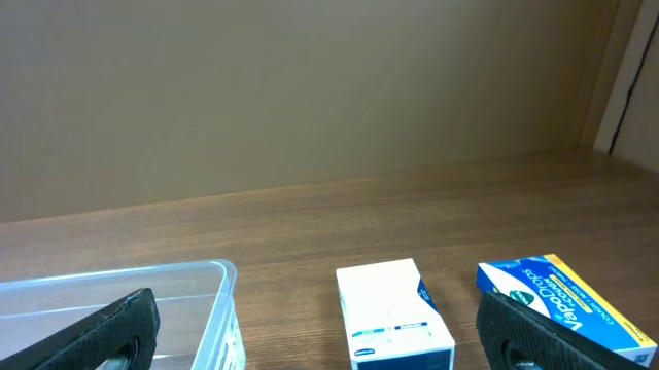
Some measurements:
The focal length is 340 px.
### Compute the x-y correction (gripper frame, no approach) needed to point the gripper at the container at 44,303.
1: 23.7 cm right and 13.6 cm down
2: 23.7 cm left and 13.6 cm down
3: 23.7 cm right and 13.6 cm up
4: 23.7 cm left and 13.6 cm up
2

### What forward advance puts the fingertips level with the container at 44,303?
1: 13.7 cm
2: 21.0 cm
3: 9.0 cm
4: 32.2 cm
1

